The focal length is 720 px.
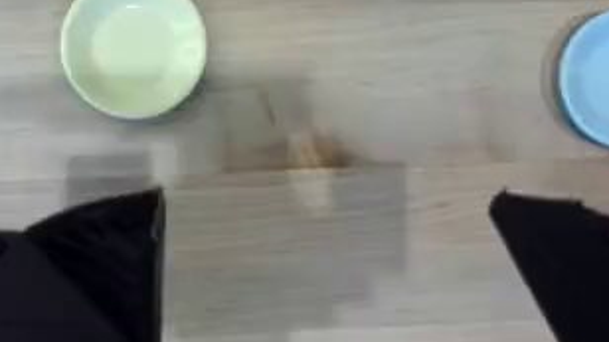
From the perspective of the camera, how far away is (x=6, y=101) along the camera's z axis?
0.375 m

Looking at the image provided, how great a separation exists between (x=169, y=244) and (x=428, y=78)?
0.175 meters

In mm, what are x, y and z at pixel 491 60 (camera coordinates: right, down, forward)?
(104, -64, 438)

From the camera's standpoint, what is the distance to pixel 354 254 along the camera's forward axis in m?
0.422

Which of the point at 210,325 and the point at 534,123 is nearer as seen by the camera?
the point at 210,325

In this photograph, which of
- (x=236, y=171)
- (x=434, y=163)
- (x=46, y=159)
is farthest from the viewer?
(x=434, y=163)

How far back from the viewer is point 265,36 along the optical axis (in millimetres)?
408

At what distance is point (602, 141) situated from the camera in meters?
0.444

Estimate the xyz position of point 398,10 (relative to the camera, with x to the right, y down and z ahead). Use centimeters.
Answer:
(5.2, -9.1, 42.5)

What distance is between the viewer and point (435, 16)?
1.411ft

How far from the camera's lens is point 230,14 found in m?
0.403

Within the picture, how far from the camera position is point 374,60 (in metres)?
0.423

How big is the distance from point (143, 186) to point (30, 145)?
0.067m

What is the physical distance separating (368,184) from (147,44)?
0.148 meters

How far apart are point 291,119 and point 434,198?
3.68 inches

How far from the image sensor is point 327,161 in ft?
1.370

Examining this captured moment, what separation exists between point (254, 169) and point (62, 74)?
0.120 meters

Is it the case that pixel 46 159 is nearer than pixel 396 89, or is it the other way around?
pixel 46 159

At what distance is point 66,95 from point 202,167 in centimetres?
8.6

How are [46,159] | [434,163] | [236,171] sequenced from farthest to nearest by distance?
[434,163] → [236,171] → [46,159]

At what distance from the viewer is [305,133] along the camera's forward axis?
1.359ft

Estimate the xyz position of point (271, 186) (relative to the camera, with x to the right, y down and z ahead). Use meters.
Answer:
(-0.019, 0.009, 0.411)

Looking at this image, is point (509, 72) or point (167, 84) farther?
point (509, 72)
